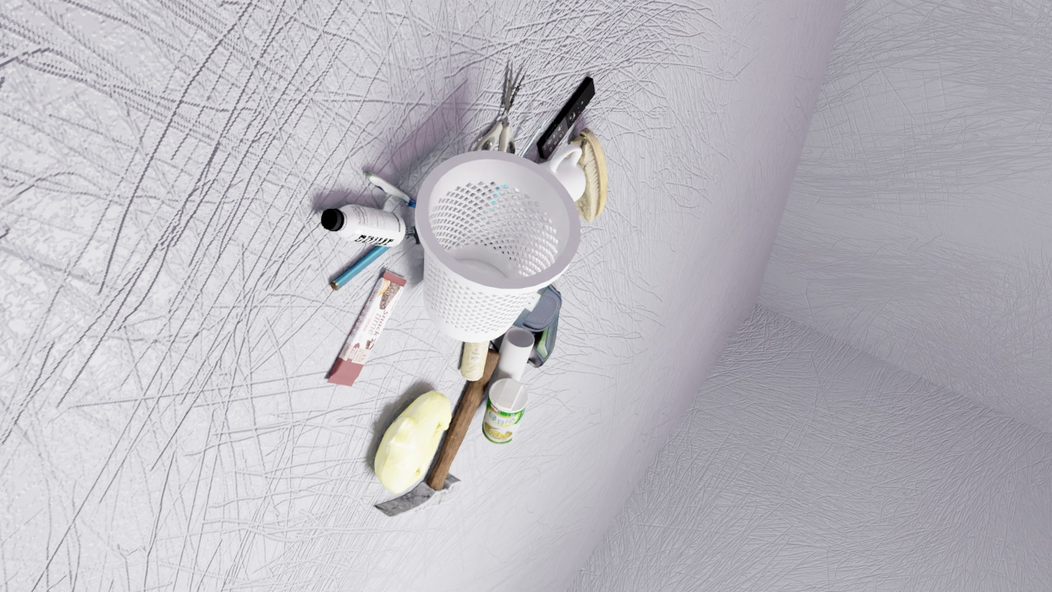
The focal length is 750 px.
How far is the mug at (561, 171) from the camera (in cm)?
114.7
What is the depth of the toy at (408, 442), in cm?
114.8
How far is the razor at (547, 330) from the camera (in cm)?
142.2
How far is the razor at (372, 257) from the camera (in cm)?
90.8
